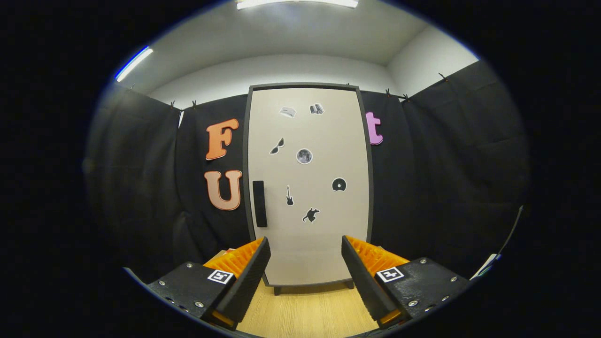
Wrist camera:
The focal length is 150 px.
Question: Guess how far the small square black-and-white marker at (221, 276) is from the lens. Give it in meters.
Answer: 0.061 meters

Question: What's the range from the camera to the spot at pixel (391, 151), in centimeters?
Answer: 93.0 centimeters

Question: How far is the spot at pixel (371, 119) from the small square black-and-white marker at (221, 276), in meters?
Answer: 1.134 meters

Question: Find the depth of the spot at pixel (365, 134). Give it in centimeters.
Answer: 36.7 centimeters

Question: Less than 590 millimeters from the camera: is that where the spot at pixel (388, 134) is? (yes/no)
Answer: no

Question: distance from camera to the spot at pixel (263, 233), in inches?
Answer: 13.5 inches

